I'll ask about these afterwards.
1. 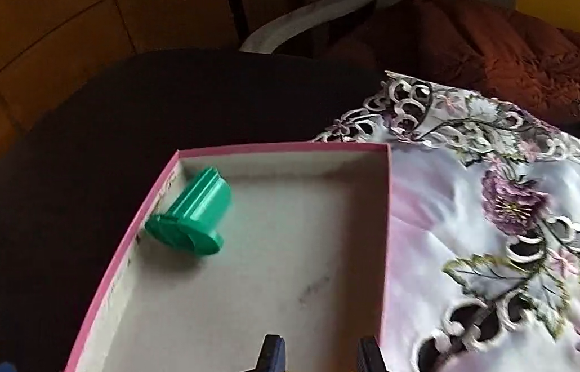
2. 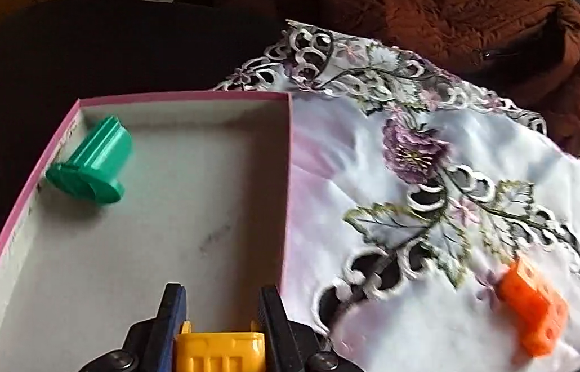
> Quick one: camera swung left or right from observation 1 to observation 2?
right
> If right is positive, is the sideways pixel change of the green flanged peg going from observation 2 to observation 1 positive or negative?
positive
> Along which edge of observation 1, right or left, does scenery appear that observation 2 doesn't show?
left
